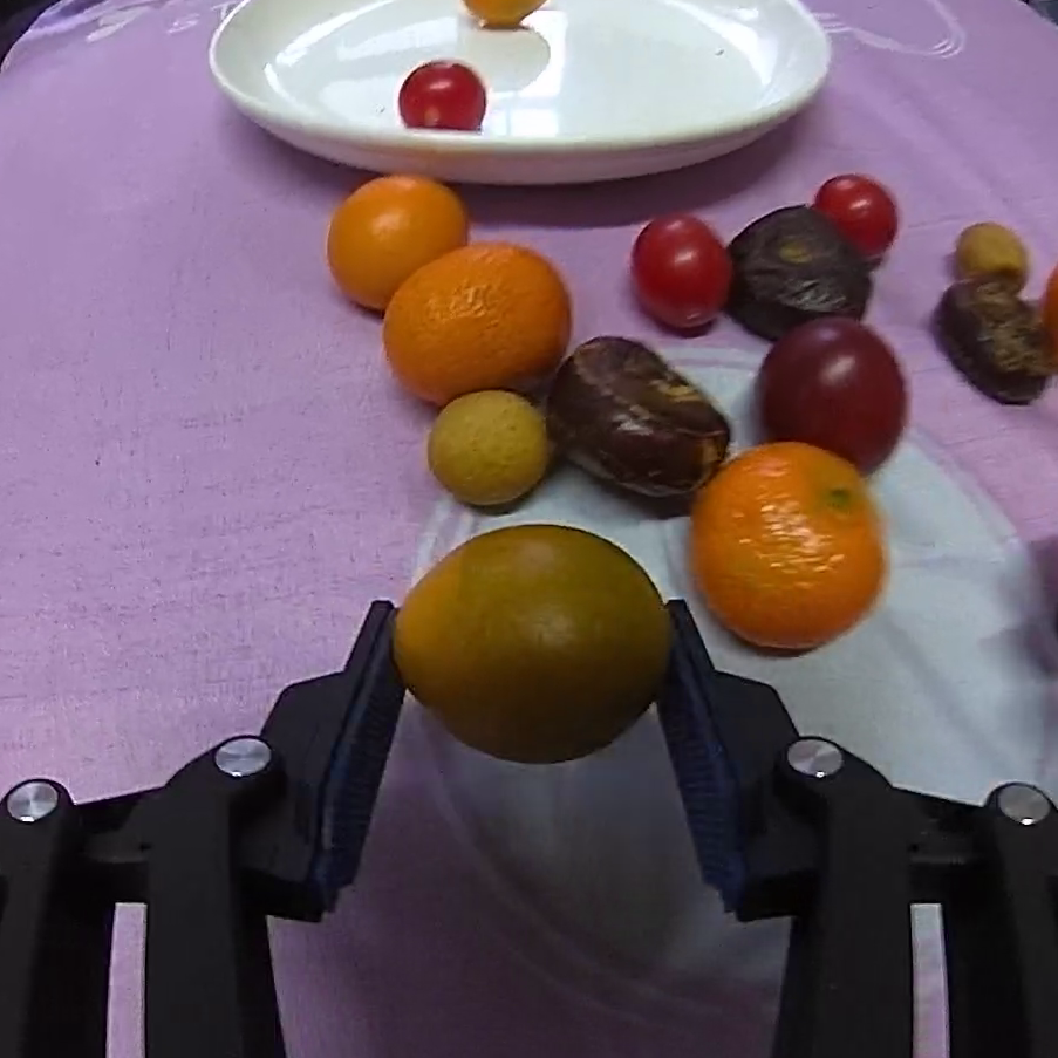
(1) Would you say the small orange fruit near (x=786, y=526) or the white oval plate is farther from the camera?
Solution: The white oval plate.
(2) I'm curious how wide the yellow-green fruit near (x=533, y=637) is.
Solution: ~37 mm.
(3) I'm trying to figure out if the yellow-green fruit near (x=533, y=637) or the red tomato near (x=683, y=267) is closer to the camera. Which?
Solution: The yellow-green fruit.
(4) How far would I have to move to get from the white oval plate near (x=663, y=56) to the small orange fruit near (x=786, y=526) in a straight line?
Solution: ~244 mm.
(5) The yellow-green fruit near (x=533, y=637) to the red tomato near (x=683, y=267), how far?
Solution: ~119 mm.
